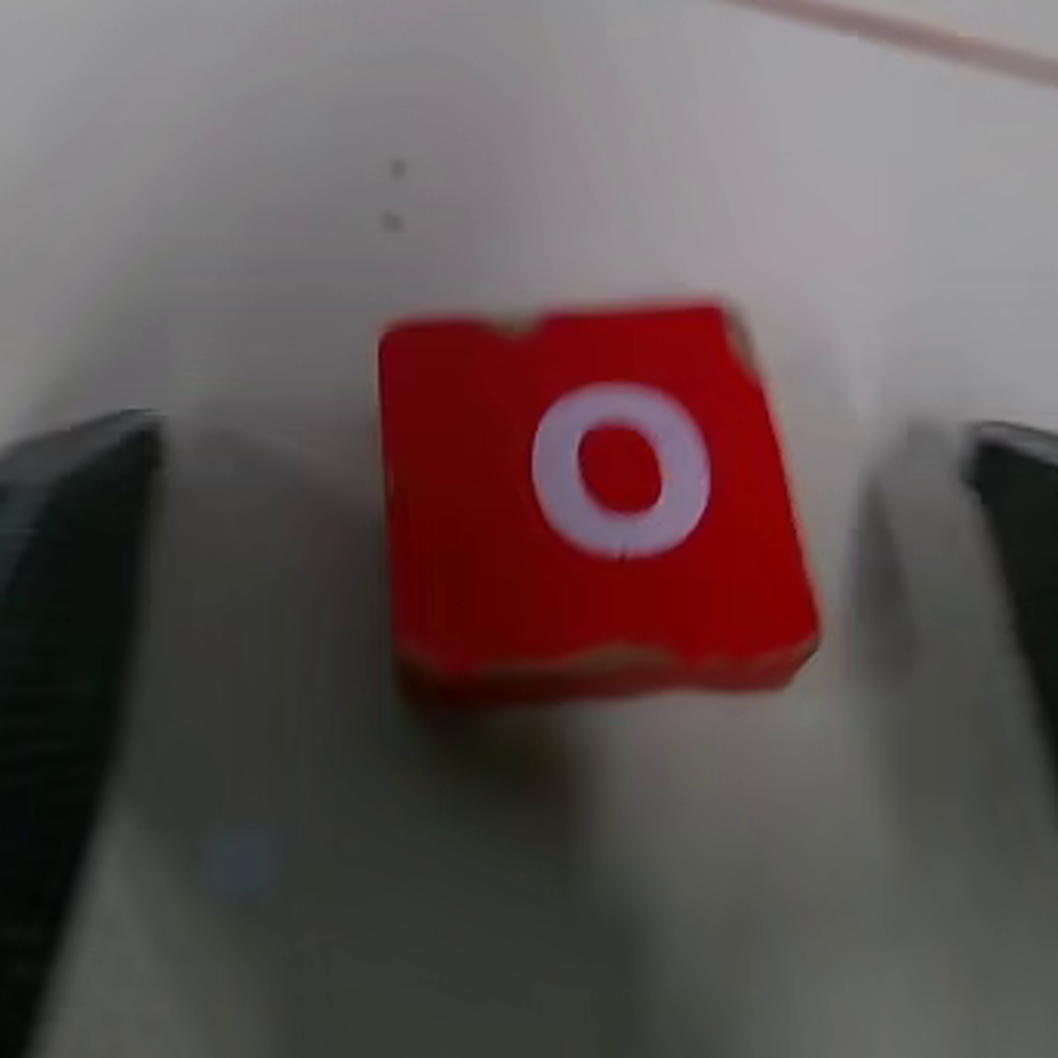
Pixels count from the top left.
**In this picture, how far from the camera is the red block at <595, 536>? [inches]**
3.5

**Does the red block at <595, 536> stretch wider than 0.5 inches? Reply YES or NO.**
YES

